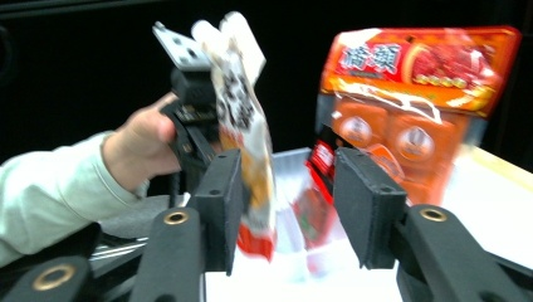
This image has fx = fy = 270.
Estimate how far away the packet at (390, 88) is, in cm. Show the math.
Actual size ≈ 18.6 cm
Opposite edges: (324, 64), (480, 122)
Size in pixels = √((480 - 324)² + (122 - 64)²) = 166 px
Distance = focal length · actual size / size in pixels = 270 · 18.6 / 166 = 30.3 cm
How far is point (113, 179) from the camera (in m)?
0.302
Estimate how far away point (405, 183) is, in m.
0.324
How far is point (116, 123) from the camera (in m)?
1.134
